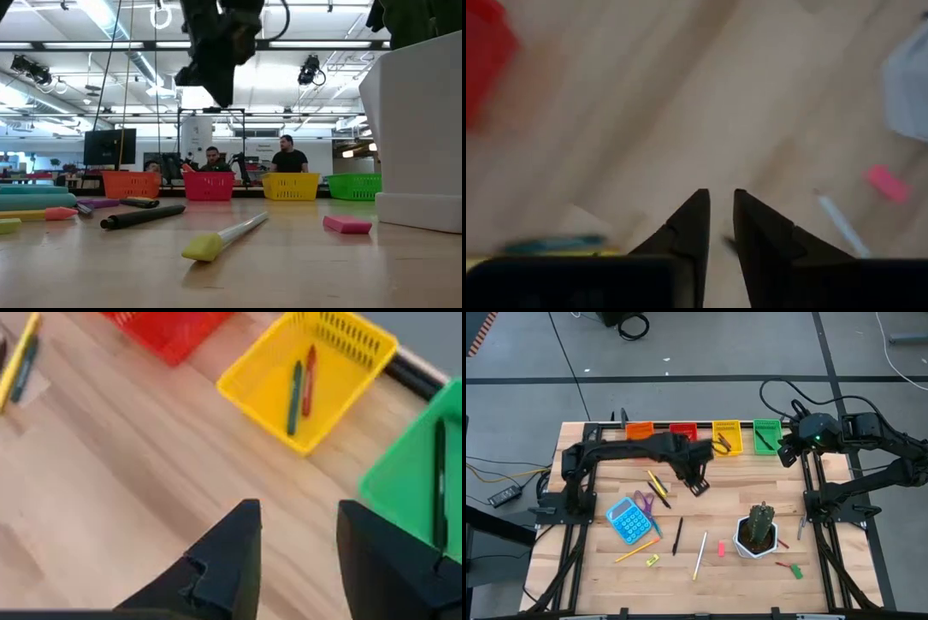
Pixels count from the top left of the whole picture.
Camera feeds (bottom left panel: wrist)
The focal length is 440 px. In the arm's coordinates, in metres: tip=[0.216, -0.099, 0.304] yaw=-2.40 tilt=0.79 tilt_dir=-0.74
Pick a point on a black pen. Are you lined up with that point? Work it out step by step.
Black pen: at (439, 476)
Spot straight below the gripper: (306, 607)
Offset right in the picture ≈ 0.134 m
Offset up in the picture ≈ 0.118 m
Picture right, in the arm's axes = (cos(yaw), sin(yaw)) = (cos(-2.40), sin(-2.40)) = (-0.737, -0.675)
Picture up, in the arm's axes = (-sin(yaw), cos(yaw)) = (0.675, -0.737)
Move = offset right * picture right + offset up * picture up = 0.134 * (-0.737, -0.675) + 0.118 * (0.675, -0.737) = (-0.019, -0.177) m
Target = tip + move = (0.216, -0.099) + (-0.019, -0.177) = (0.197, -0.276) m
Length of the move = sqrt((-0.019)^2 + (-0.177)^2) = 0.178 m
Lined up (within 0.02 m)? 0.178 >= 0.02, so no
